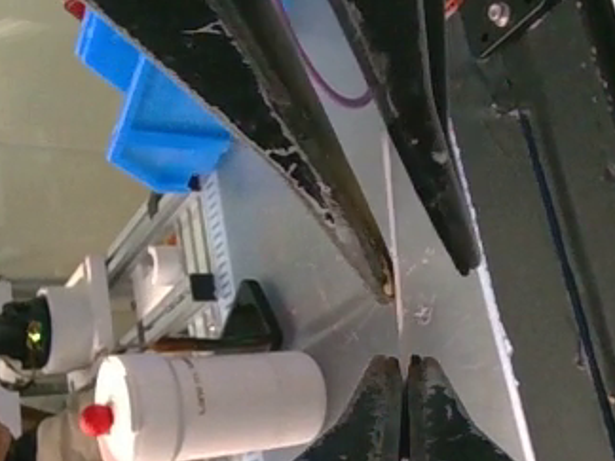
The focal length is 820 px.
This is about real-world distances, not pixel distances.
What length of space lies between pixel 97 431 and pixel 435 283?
0.262m

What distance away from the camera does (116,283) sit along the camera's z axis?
1.059m

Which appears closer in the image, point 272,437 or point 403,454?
point 403,454

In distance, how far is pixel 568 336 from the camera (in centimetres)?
43.8

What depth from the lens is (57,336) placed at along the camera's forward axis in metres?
0.906

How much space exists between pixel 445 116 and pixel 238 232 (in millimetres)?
666

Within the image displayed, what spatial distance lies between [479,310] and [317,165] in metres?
0.380

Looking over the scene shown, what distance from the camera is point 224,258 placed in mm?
828

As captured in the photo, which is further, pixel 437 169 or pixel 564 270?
pixel 564 270

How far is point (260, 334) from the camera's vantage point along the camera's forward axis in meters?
0.711

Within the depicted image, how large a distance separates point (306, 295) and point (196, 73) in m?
0.564

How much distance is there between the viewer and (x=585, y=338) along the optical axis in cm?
42.7

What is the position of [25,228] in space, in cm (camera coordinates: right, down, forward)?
(-63.3, -0.1, 195.5)

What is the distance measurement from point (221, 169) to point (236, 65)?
2.348 ft

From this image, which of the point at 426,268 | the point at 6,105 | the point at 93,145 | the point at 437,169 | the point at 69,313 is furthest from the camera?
the point at 93,145

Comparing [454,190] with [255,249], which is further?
[255,249]

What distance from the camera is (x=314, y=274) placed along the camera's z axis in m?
0.682

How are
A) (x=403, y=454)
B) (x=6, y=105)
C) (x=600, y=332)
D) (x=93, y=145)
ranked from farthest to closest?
1. (x=93, y=145)
2. (x=6, y=105)
3. (x=600, y=332)
4. (x=403, y=454)

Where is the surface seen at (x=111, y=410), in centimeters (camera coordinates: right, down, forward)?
(-13.8, 12.9, 59.7)

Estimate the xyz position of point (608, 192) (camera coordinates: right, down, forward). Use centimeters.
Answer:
(16.1, -2.0, 42.2)

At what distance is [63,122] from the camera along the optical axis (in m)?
1.754

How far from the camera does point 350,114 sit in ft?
2.083

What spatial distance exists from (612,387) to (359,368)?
239 mm
